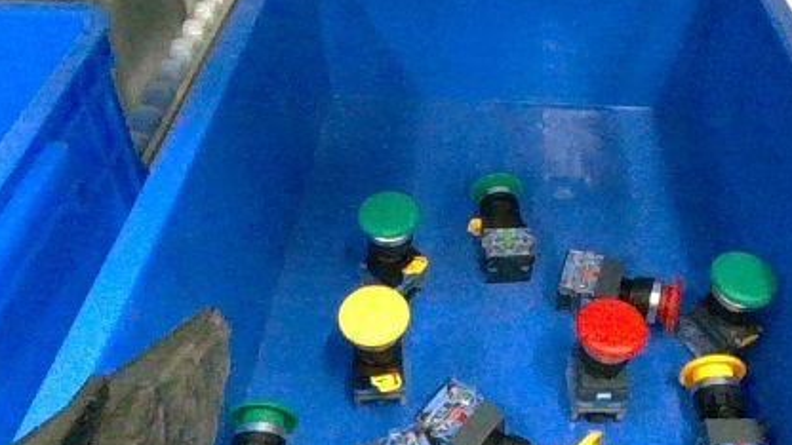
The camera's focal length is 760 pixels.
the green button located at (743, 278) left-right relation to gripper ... Right
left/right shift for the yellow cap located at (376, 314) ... 0.059 m to the left
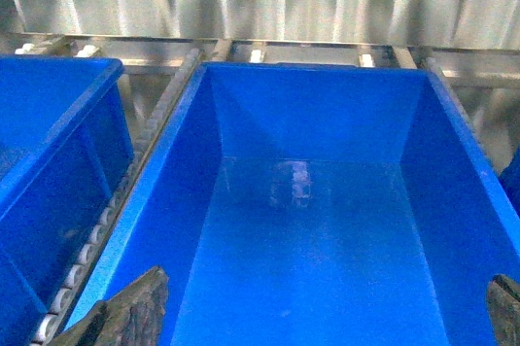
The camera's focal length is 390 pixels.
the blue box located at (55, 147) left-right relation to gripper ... Left
